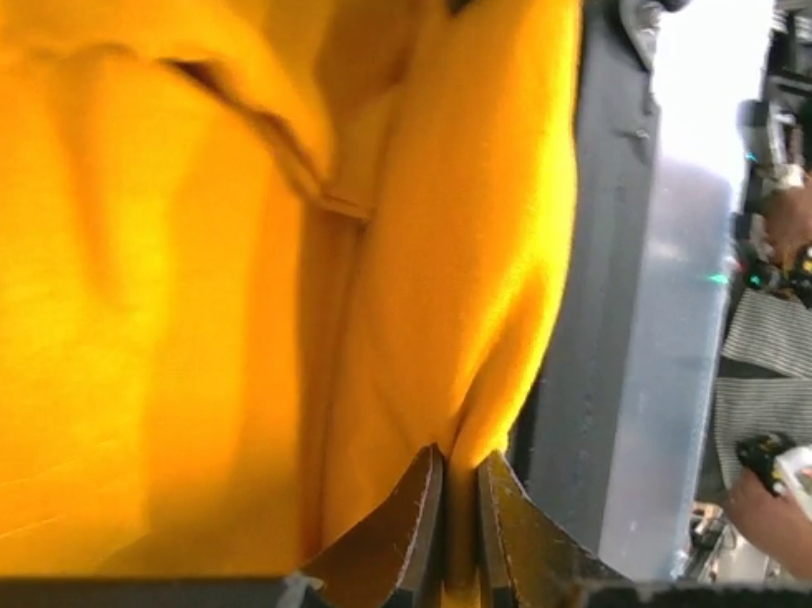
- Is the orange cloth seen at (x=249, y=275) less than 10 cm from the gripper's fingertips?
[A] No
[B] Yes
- [B]
